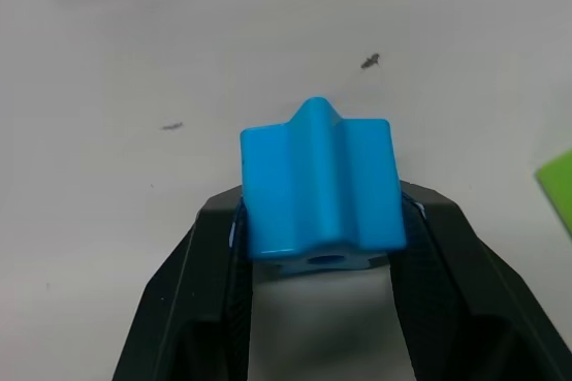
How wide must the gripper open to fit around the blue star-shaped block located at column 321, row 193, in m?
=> Roughly 0.031 meters.
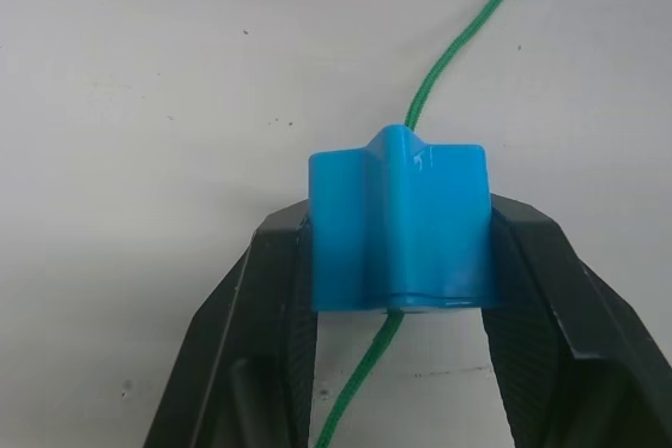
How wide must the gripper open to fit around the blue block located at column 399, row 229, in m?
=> Roughly 0.032 meters.
